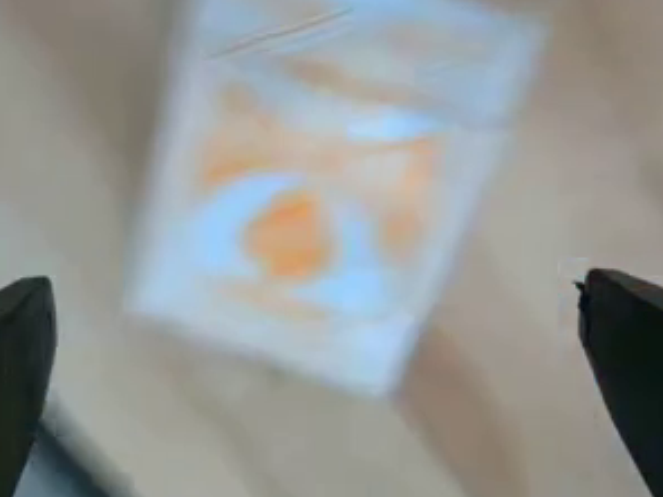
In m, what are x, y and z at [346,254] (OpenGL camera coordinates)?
(0.003, -0.001, -0.160)

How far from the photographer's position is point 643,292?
0.101 m

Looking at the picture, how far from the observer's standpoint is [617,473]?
199 mm

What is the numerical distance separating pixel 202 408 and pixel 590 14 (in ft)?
0.473

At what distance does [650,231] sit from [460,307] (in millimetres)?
46

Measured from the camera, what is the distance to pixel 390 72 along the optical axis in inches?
5.54

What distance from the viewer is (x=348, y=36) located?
0.455 ft

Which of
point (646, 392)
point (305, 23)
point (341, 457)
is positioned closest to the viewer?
point (646, 392)

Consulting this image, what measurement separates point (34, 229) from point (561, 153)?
0.134 meters

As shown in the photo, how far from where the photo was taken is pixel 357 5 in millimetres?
136

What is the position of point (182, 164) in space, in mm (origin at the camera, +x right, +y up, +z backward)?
(-33, 18, -156)

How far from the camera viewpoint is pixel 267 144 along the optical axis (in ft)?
0.494

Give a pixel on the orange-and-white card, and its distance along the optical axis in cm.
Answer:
(328,162), 15.1 cm

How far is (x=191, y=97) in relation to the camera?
0.148 meters

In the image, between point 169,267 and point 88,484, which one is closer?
point 169,267

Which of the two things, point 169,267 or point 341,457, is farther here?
point 341,457

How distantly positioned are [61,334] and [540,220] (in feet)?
0.441

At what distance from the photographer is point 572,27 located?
0.490ft
